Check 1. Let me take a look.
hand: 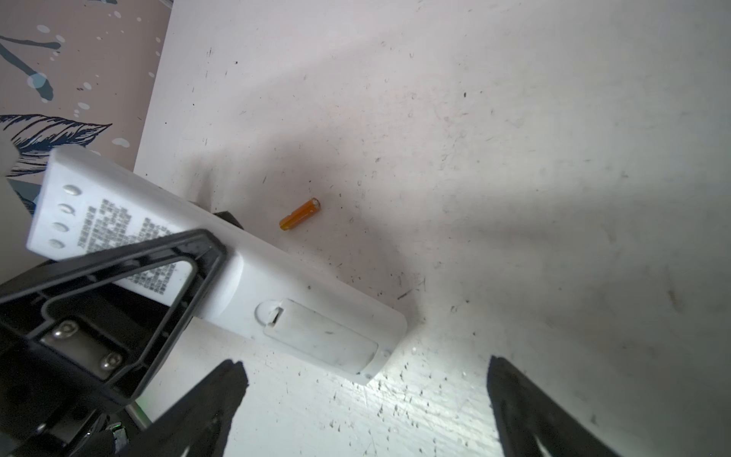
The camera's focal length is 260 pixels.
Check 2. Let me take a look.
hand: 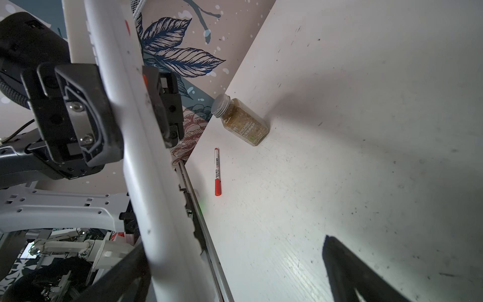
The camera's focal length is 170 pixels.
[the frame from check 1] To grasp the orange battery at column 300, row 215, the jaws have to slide left.
